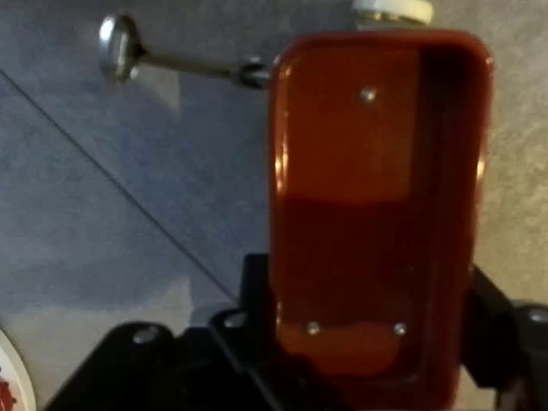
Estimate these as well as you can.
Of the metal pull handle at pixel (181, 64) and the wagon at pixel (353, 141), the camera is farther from the metal pull handle.
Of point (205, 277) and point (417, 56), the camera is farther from point (205, 277).
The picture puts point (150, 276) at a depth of 7.5 inches.
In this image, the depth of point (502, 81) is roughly 6.9 inches.
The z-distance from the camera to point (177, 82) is 6.9 inches.
